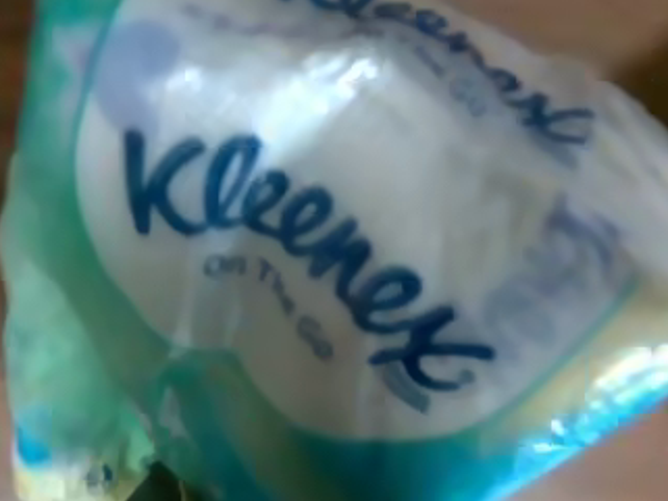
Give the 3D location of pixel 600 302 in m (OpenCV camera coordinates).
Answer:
(0.026, 0.005, 0.070)

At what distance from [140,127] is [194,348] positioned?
2.3cm

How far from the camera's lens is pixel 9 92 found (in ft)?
0.24

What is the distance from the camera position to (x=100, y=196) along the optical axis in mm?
67

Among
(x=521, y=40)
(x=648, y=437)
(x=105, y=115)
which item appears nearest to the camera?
(x=105, y=115)

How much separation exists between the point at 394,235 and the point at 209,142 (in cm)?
2.0

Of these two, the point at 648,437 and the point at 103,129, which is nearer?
the point at 103,129

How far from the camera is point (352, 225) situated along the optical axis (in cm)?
6.6

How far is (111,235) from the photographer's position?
2.68 inches

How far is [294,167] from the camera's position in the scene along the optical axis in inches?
2.61

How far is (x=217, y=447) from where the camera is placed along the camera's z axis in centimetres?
7.0

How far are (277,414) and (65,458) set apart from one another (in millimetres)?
33

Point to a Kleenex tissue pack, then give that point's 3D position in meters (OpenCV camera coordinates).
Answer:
(356, 277), at (0.002, 0.003, 0.066)

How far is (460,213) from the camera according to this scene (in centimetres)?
6.8

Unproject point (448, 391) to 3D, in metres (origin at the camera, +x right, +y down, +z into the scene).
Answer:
(0.011, 0.014, 0.067)

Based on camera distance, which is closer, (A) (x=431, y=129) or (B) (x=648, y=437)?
(A) (x=431, y=129)

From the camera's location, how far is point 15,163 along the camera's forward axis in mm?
72
